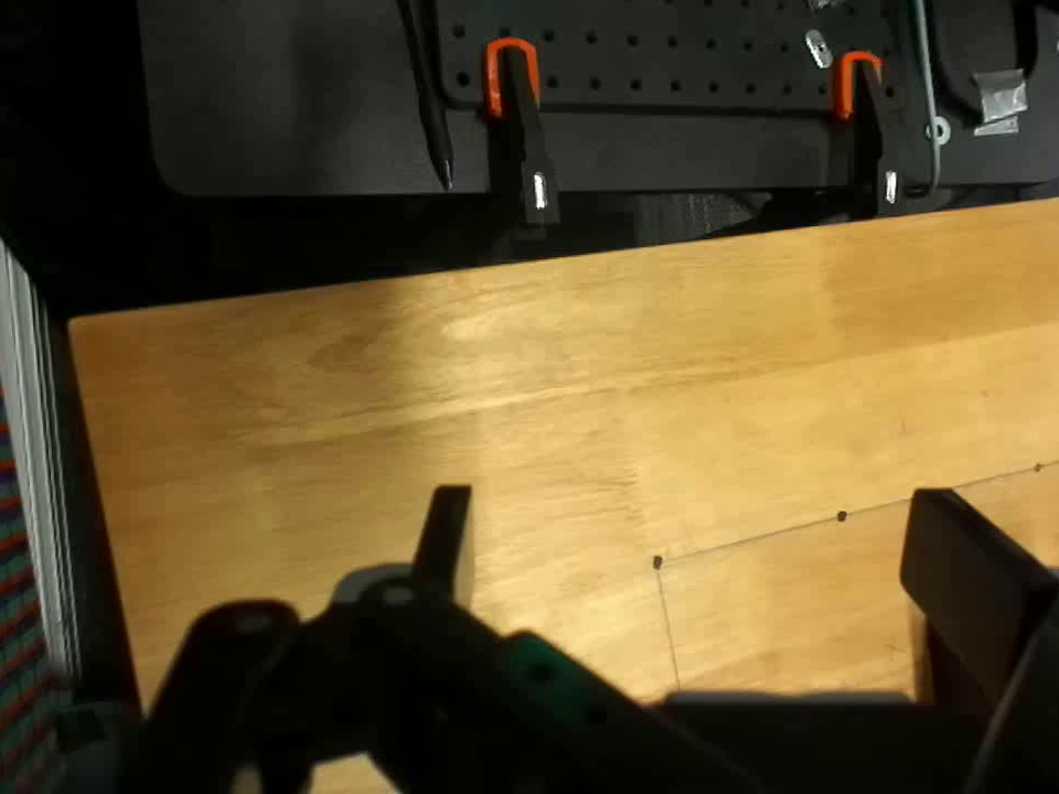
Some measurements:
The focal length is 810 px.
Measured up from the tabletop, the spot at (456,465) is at 0.0 cm.
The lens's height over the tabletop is 33.7 cm.
